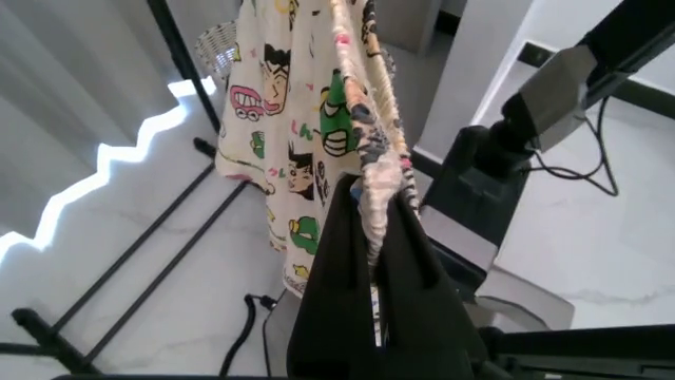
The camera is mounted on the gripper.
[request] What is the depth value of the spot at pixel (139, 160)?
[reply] It's about 121.9 cm away.
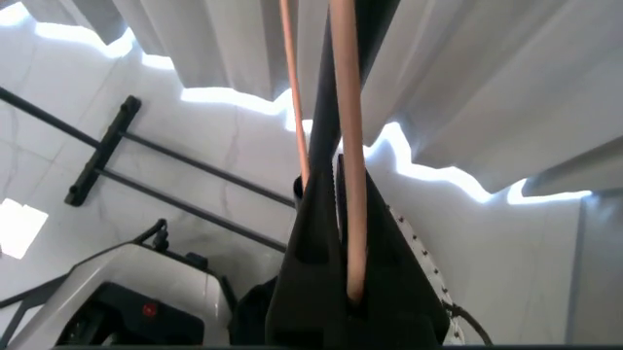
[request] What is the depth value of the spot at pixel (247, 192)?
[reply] It's about 103.1 cm away.
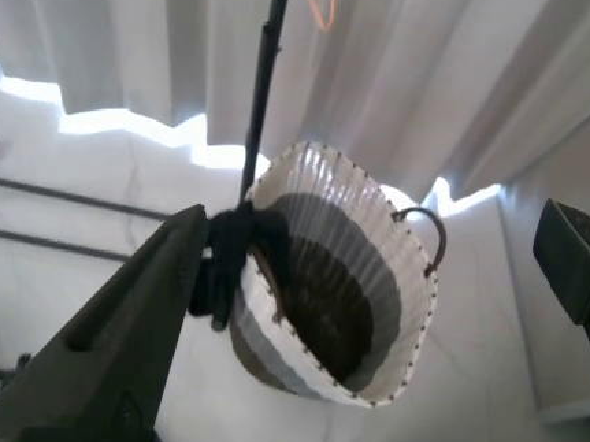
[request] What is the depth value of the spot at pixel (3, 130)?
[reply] It's about 128.5 cm away.
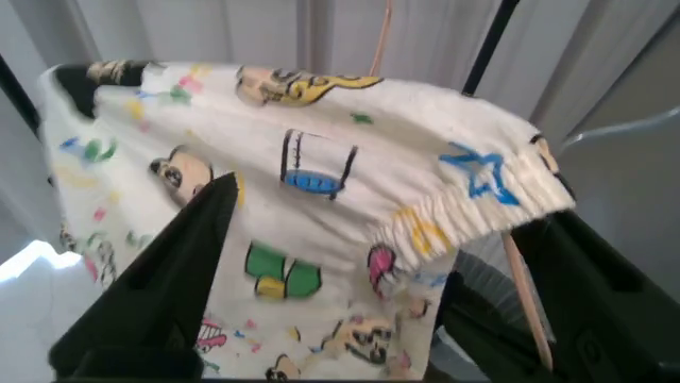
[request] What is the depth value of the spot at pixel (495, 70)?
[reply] It's about 105.8 cm away.
